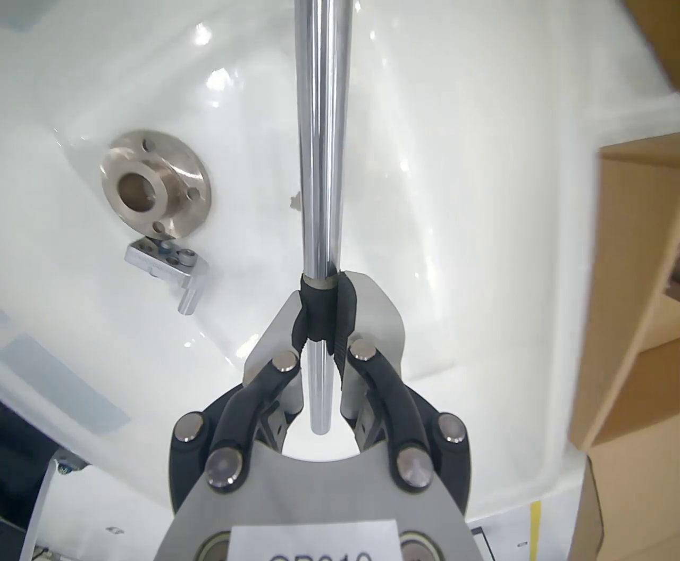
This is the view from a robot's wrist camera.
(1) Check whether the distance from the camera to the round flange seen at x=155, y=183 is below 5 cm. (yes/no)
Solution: no
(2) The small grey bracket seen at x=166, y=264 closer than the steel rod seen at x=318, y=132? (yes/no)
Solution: no
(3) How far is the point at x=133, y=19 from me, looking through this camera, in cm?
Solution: 10.3
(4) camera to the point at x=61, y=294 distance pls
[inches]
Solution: 6.5
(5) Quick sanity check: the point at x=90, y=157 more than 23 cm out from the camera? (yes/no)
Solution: no
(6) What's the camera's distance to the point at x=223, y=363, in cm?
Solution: 20.7
